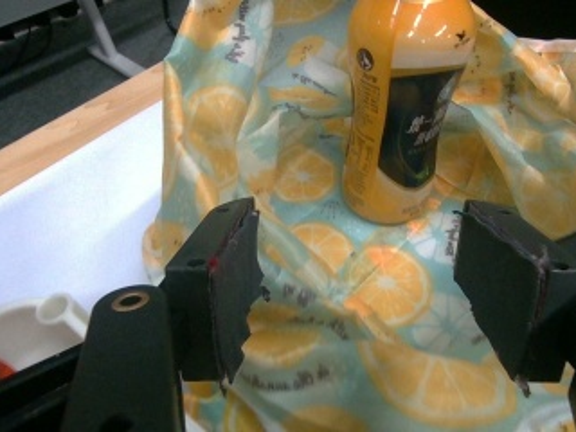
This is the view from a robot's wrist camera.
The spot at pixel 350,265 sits 22.7 cm from the camera.
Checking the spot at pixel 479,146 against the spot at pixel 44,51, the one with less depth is the spot at pixel 479,146.
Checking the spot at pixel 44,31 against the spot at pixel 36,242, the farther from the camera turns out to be the spot at pixel 44,31.
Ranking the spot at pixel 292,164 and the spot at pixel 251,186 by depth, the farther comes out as the spot at pixel 292,164.
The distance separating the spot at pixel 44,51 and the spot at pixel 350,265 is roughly 194.1 cm.
